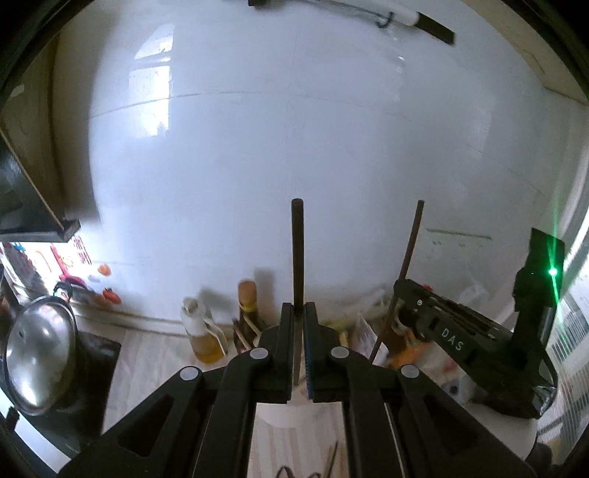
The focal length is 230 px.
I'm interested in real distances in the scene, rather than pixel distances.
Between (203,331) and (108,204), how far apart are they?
28.9cm

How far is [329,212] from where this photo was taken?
338 millimetres

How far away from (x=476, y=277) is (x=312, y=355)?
0.65 meters

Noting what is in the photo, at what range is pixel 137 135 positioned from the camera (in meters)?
0.22

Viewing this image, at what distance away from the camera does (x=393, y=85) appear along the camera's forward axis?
0.22 m

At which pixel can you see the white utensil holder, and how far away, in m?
(280, 412), 0.287 m

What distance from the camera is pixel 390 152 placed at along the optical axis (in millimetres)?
279

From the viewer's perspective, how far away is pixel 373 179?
308 mm

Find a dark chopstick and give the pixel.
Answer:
(297, 254)

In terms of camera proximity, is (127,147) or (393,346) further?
(393,346)

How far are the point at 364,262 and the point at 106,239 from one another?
0.50m

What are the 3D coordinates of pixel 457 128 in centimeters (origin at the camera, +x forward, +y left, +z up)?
(25.0, -25.8, 19.3)

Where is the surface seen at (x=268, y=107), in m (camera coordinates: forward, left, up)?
(0.233, 0.033, 0.172)

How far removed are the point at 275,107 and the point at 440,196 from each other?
12.10 inches

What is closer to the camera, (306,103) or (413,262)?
(306,103)

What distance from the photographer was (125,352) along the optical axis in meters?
0.40

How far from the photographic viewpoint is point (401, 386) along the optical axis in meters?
0.06

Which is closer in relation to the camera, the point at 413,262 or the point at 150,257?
the point at 150,257

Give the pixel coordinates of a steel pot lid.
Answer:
[37,360]

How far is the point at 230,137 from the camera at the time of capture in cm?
25.2
